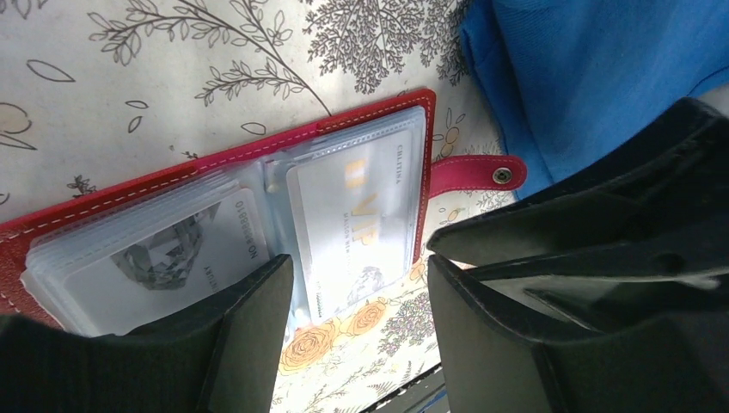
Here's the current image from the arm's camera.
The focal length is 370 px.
**If this photo were rotated 90 degrees counterclockwise, would the blue cloth at (583, 64) end up nearer the top or bottom? Return JSON.**
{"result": "top"}

**To get the small red folding card holder at (481, 171) more centred, should the arm rotate the camera a bit right? Return JSON.**
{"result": "yes"}

